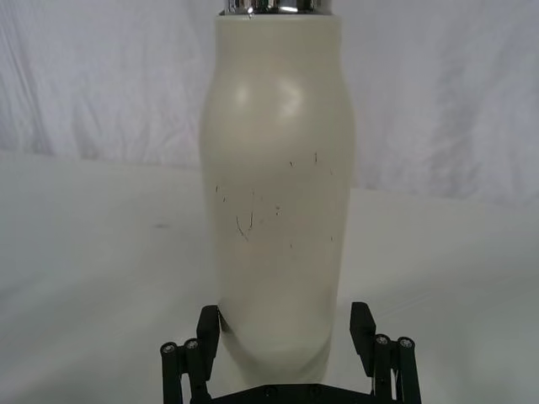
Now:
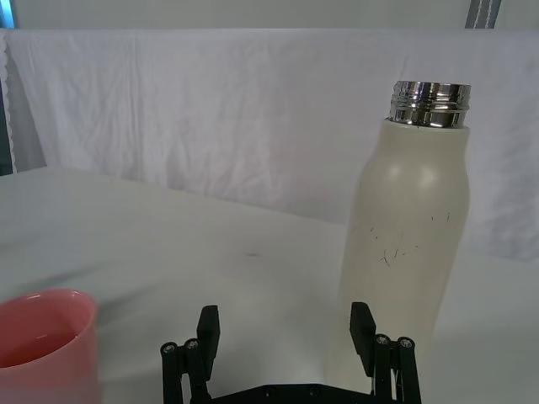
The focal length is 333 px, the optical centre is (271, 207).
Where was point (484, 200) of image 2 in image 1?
[421, 136]
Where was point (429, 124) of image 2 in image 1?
moved
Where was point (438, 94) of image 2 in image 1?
out of view
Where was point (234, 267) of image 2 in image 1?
[136, 242]
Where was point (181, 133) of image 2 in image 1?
[81, 90]
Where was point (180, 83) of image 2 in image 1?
[66, 27]
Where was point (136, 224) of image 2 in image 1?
[27, 203]
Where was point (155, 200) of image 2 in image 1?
[58, 173]
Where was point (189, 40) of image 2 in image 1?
out of view
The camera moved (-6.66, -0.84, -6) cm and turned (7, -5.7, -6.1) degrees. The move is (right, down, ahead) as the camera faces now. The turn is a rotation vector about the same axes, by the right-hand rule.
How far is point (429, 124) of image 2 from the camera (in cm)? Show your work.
Match in image 1: it moved, so can't triangulate
Depth by eye ≈ 13.9 cm
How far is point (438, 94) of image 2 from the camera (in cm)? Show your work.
Match in image 1: out of view, so can't triangulate
Depth by eye ≈ 13.2 cm
